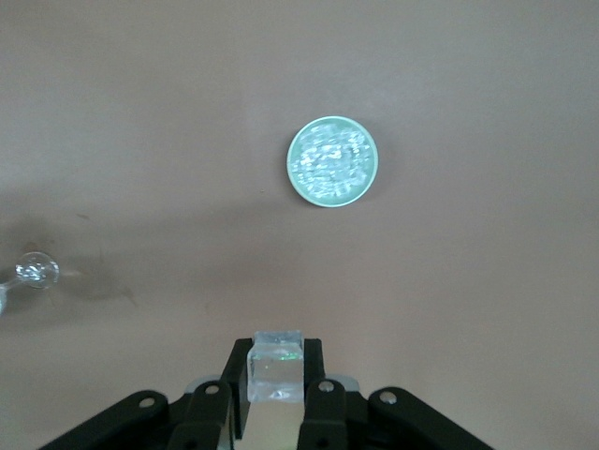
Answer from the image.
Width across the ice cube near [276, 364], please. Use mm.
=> 22 mm
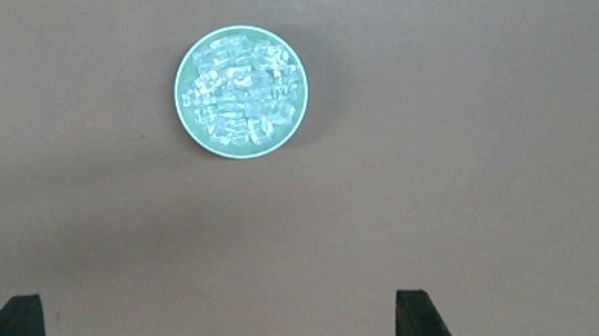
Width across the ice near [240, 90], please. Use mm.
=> 114 mm
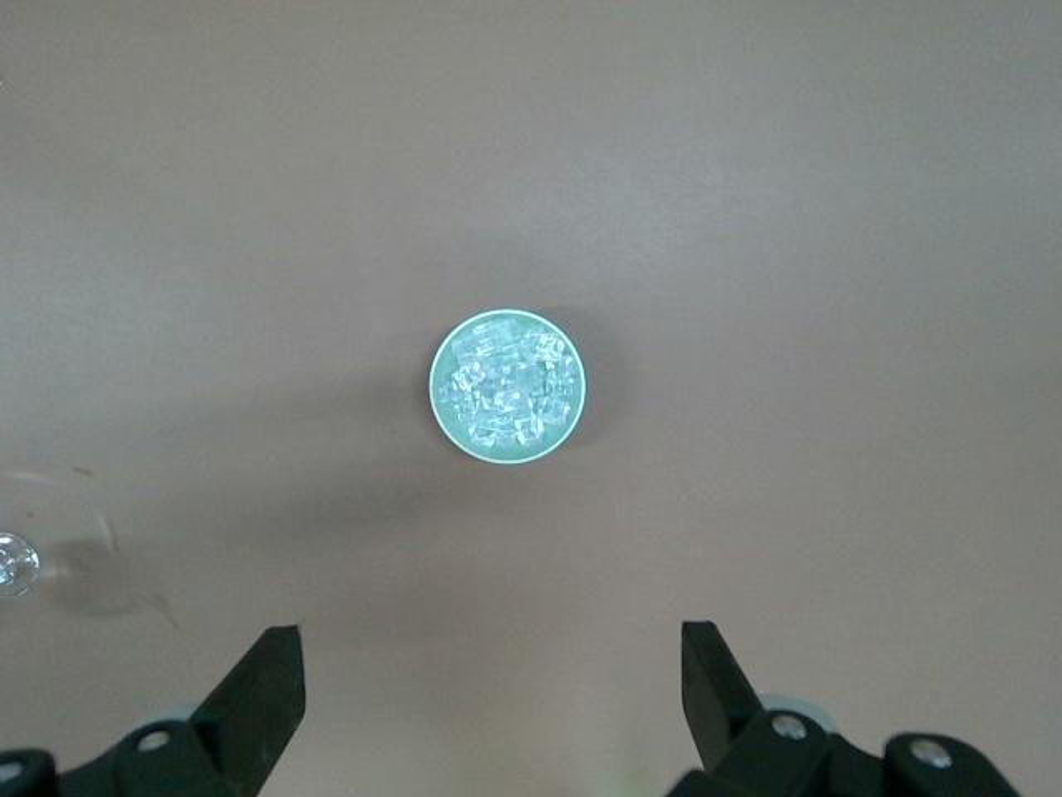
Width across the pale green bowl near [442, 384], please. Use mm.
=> 137 mm
